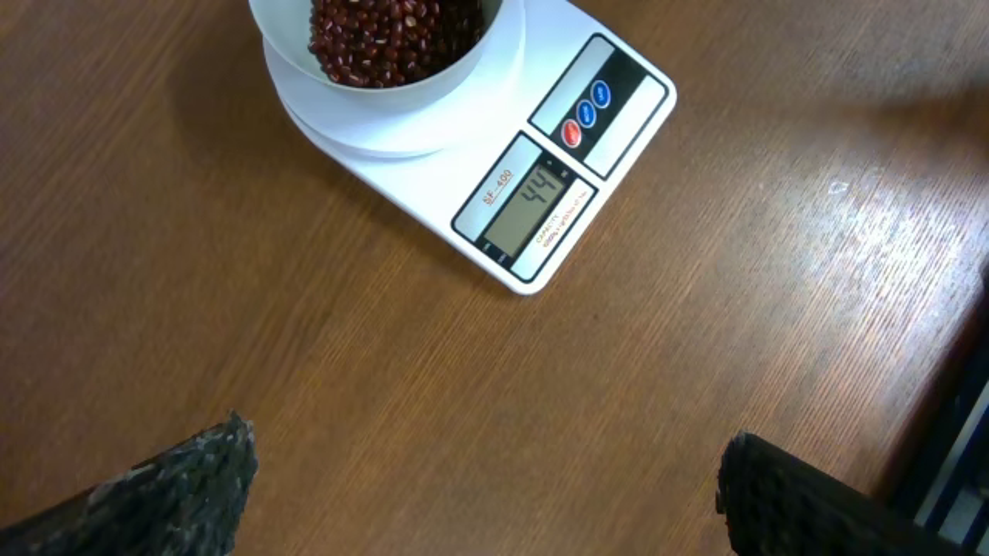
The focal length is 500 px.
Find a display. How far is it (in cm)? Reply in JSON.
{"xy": [536, 193], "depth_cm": 28.1}
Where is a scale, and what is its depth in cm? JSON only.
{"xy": [502, 162], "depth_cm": 28.0}
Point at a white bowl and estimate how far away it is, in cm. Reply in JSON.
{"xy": [430, 87], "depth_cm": 23.4}
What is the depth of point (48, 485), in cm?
28.4
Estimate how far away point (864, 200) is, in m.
0.299
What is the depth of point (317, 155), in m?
0.304
